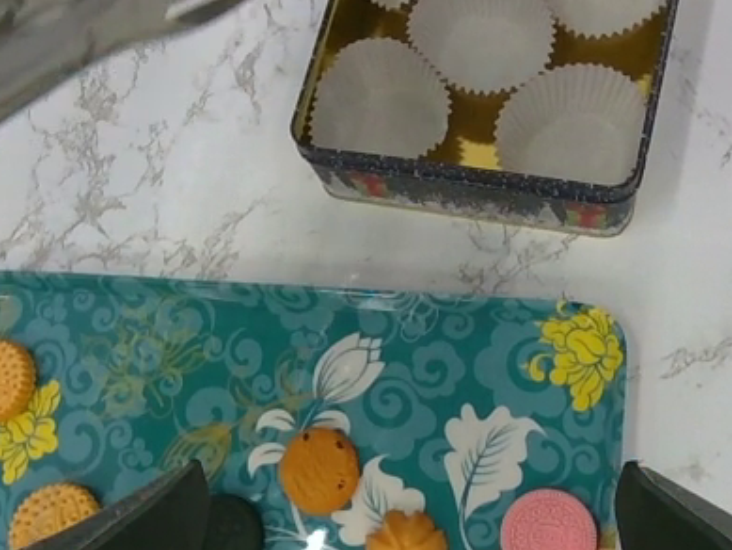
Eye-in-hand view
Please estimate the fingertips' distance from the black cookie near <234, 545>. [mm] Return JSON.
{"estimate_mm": 239}
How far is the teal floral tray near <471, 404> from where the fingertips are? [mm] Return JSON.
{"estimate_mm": 222}
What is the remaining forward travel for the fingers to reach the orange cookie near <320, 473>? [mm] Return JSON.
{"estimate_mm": 124}
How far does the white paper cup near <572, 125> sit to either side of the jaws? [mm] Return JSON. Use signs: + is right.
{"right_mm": 84}
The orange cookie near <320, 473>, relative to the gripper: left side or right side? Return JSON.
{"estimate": "left"}
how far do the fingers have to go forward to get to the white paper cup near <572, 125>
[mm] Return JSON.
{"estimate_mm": 264}
